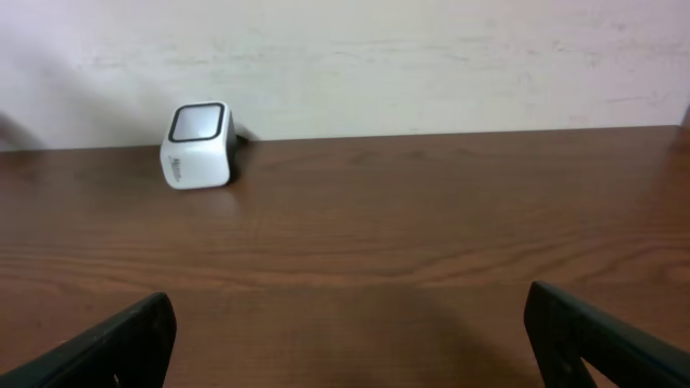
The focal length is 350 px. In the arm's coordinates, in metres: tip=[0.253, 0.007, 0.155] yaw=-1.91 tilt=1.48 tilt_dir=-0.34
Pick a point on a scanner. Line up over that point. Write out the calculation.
Scanner: pixel (198, 146)
Spot straight below the gripper: below the image
Offset right in the image ≈ -0.196 m
Offset up in the image ≈ 0.367 m
Image right, in the arm's axes = (cos(yaw), sin(yaw)) = (cos(-1.91), sin(-1.91)) = (-0.333, -0.943)
Image up, in the arm's axes = (-sin(yaw), cos(yaw)) = (0.943, -0.333)
Move = offset right × image right + offset up × image up = -0.196 × (-0.333, -0.943) + 0.367 × (0.943, -0.333) = (0.411, 0.063) m
Goal = tip + move = (0.253, 0.007) + (0.411, 0.063) = (0.664, 0.070) m
Distance to move = √(0.411² + 0.063²) = 0.416 m
Lined up to begin with (within 0.02 m)? 0.416 ≥ 0.02, so no
